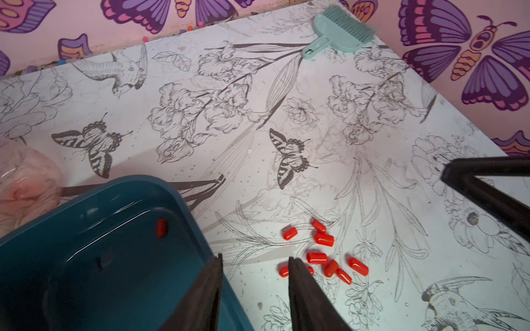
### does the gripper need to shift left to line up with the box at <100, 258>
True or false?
True.

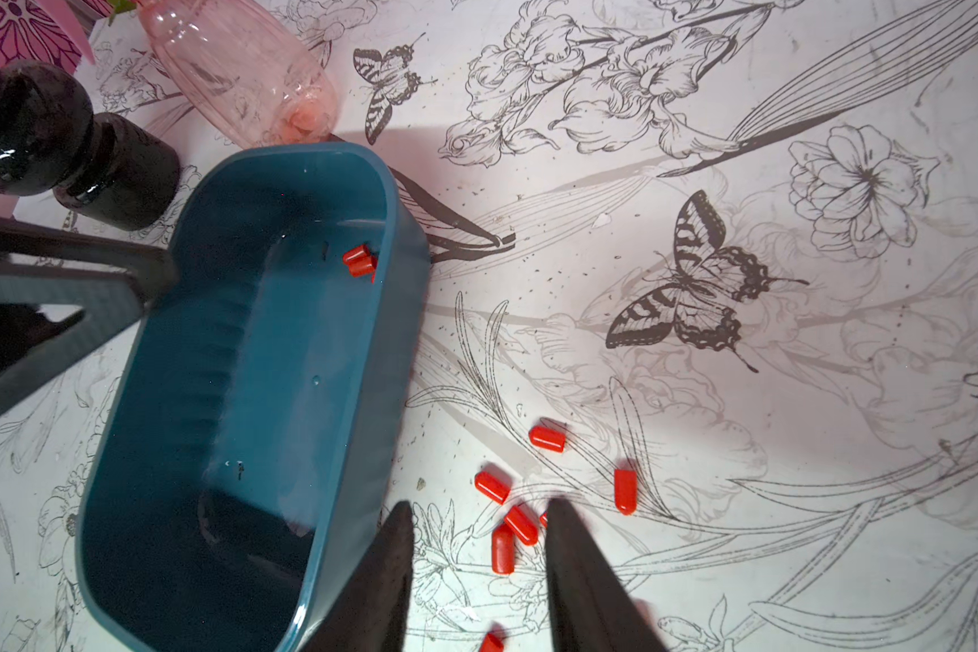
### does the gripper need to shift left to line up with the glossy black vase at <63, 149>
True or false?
True.

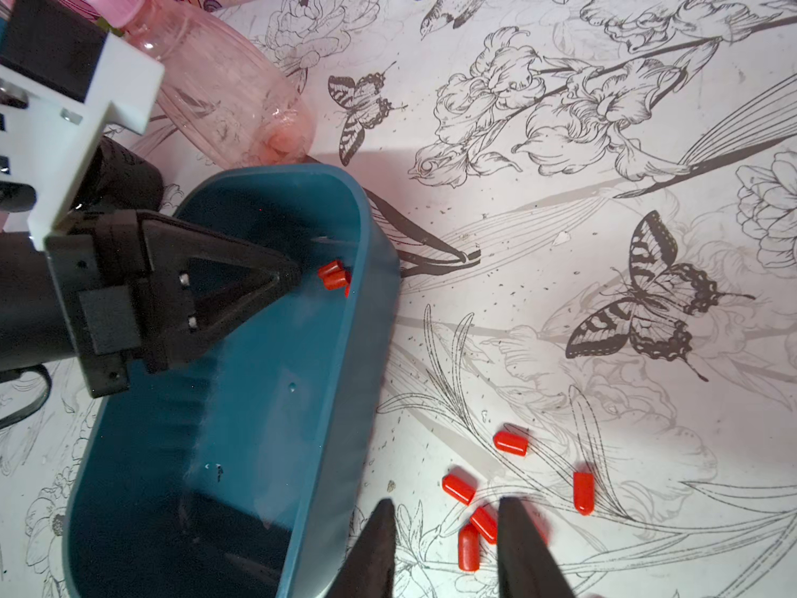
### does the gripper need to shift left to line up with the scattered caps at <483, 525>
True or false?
False.

